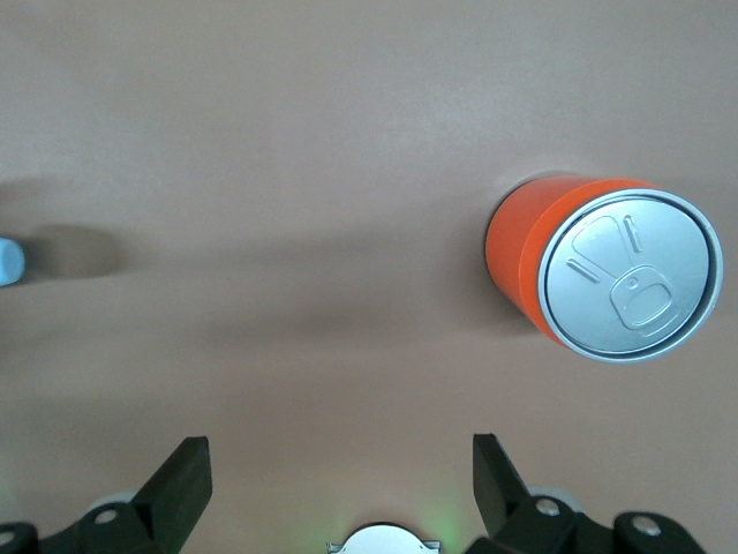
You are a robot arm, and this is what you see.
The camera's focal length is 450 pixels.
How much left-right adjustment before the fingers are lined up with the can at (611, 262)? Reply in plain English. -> The sideways correction needed to align the end effector with the can at (611, 262) is 9.0 inches to the right.
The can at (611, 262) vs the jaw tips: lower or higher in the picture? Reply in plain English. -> The can at (611, 262) is higher in the picture.
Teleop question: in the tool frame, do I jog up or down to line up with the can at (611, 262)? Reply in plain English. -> To aim directly at the can at (611, 262), the end effector must shift, in its own frame, up.
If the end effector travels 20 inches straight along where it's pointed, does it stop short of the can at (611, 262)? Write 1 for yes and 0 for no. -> 0
